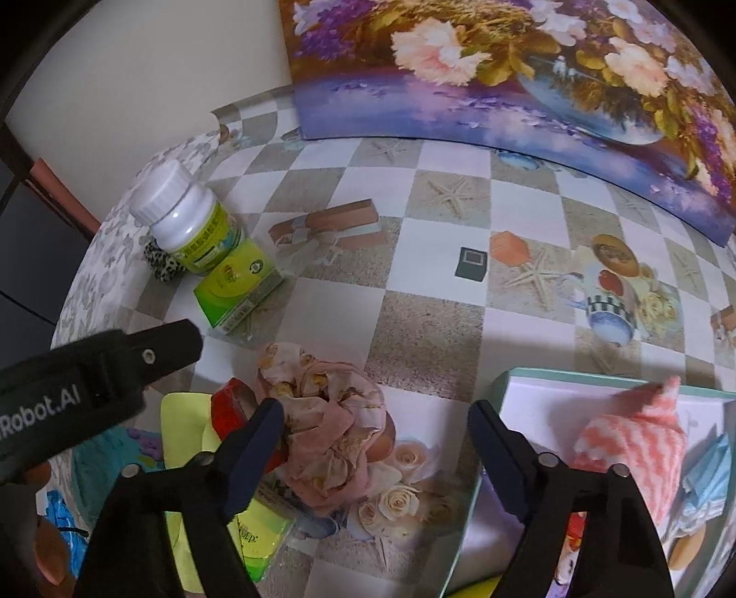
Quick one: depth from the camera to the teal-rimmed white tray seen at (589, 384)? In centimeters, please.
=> 12.4 centimeters.
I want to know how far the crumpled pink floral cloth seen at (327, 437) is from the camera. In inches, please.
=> 5.4 inches.
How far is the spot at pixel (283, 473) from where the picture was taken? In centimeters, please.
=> 13.2 centimeters.
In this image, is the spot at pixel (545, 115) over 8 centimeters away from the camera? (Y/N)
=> Y.
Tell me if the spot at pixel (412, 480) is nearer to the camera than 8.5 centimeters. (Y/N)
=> N.
